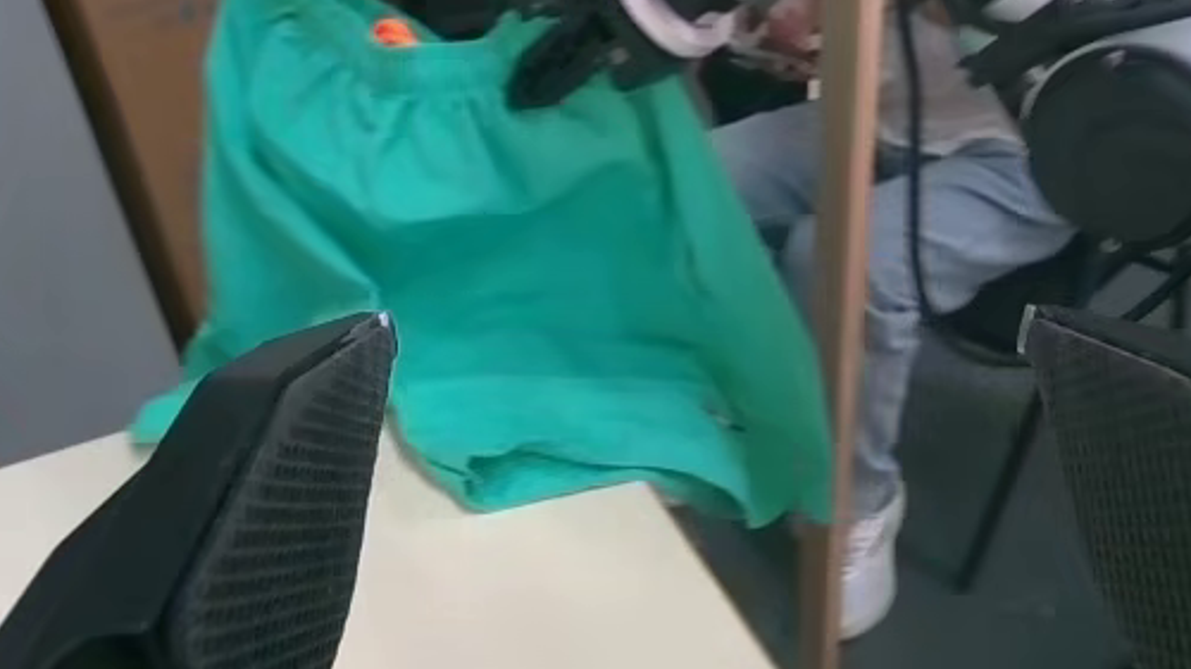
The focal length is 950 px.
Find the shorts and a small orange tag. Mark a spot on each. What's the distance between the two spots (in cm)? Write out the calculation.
Shorts: at (499, 267), depth ≈ 48.5 cm
Small orange tag: at (382, 34), depth ≈ 48.3 cm
Difference in the image plane ≈ 13.5 cm
Depth difference = 48.5 - 48.3 = 0.2 cm
Total distance = √(difference in the image plane² + depth difference²) = √(13.5² + 0.2²) = 13.5 cm
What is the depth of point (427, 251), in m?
0.478
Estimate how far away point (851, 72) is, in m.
0.550
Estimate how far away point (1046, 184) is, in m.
0.325
